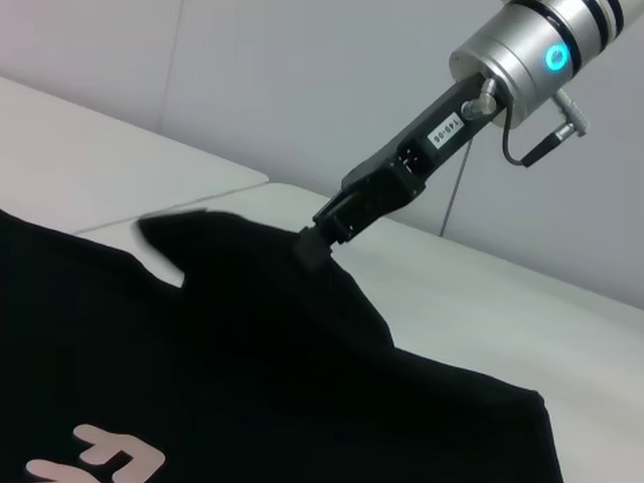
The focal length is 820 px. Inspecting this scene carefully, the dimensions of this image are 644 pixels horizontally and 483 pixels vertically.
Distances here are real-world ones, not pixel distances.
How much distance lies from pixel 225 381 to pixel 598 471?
0.22 meters

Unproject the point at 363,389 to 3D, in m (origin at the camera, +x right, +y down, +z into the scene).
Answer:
(0.024, 0.084, 0.463)

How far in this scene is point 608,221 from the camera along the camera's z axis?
80.1 centimetres

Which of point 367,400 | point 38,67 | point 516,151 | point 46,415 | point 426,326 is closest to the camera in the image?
point 46,415

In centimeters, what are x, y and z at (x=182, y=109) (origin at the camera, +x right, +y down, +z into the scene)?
(-15.8, -15.0, 93.1)

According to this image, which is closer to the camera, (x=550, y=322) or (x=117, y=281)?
(x=117, y=281)

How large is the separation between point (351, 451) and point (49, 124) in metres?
0.58

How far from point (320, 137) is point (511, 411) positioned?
0.48 meters

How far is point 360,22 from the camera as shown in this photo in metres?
0.84

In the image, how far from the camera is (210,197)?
2.552 feet

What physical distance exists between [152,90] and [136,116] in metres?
0.04

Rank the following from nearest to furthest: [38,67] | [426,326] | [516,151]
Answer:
[426,326], [516,151], [38,67]

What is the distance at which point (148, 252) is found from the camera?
1.982 ft

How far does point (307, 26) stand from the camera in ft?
2.82

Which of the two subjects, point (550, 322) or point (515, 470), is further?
point (550, 322)

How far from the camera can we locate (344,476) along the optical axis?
1.269ft

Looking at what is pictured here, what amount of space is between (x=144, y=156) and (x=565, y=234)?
433mm

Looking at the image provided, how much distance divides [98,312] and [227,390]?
100 millimetres

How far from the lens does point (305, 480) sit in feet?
1.24

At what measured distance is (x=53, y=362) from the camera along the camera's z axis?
41.9 cm

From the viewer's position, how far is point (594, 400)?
0.56 m

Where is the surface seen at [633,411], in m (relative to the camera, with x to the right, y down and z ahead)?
(0.212, 0.115, 0.560)

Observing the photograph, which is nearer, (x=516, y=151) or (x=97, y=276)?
(x=97, y=276)
